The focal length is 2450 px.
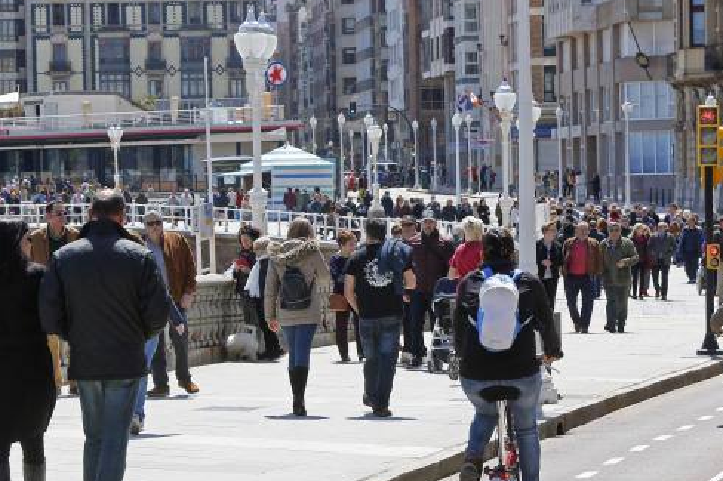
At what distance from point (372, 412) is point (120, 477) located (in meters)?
8.74

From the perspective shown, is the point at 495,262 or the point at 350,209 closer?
the point at 495,262

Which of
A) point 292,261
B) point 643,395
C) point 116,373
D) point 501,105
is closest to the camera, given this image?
point 116,373

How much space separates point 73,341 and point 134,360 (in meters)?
0.32

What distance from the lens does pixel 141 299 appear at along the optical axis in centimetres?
1226

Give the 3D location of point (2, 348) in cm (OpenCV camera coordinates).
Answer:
(-183, 55, 1239)

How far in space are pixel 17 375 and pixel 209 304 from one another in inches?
634

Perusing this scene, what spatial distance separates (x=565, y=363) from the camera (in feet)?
94.3

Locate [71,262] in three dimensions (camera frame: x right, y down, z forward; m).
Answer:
(-1.45, 0.11, 12.18)

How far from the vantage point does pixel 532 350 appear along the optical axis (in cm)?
1301

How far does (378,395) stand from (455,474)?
10.6 feet

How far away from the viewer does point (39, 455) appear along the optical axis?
12.6 metres

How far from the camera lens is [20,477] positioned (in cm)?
1582

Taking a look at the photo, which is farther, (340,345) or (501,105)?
(501,105)

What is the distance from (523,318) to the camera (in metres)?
13.0

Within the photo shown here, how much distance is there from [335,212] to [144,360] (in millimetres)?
55427

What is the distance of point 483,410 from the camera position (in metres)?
13.1

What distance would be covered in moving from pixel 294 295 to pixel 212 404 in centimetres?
179

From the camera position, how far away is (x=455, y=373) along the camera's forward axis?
2411 cm

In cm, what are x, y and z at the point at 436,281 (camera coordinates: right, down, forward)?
(87, 48, 2857)

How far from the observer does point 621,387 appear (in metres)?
24.9

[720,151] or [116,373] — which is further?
[720,151]

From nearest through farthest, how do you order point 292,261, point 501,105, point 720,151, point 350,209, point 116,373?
point 116,373 → point 292,261 → point 720,151 → point 501,105 → point 350,209
